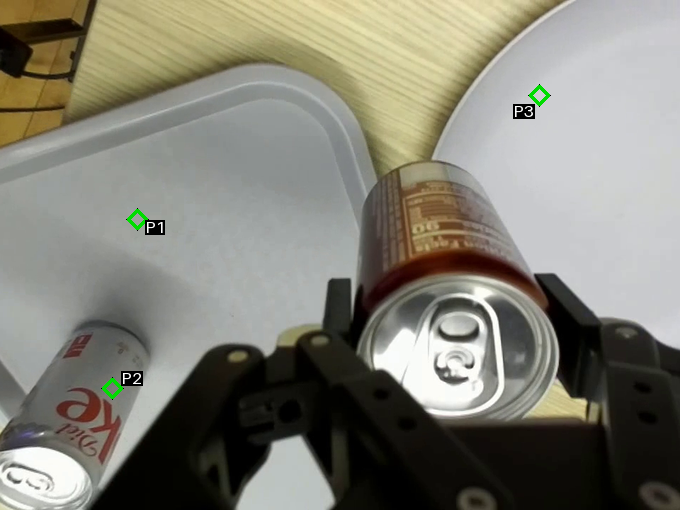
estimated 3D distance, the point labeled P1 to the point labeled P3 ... 9.8 in.
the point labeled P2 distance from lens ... 12.2 in.
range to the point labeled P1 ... 12.5 in.
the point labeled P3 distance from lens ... 11.4 in.
